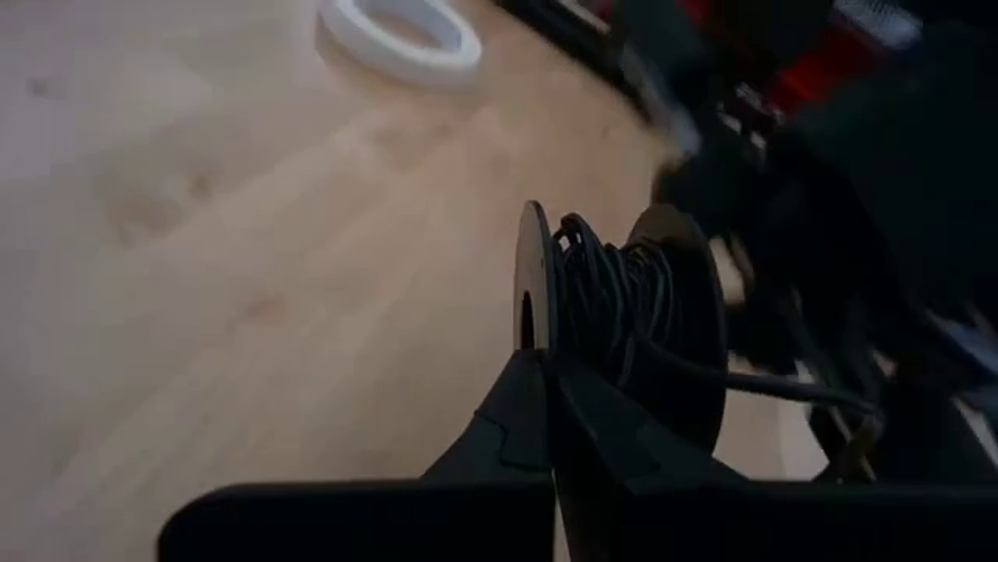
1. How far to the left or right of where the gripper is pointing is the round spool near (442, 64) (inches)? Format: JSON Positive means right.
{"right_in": -2.0}
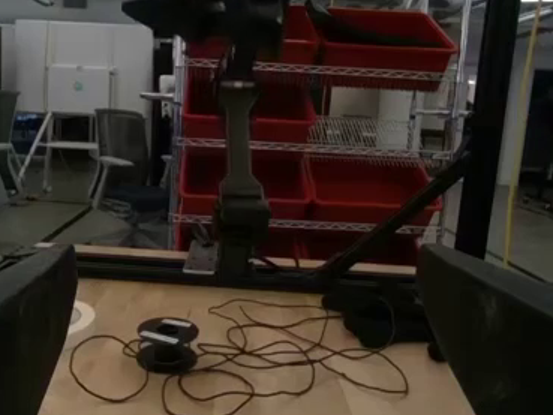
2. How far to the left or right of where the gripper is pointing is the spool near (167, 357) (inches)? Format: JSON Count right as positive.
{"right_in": -2.3}
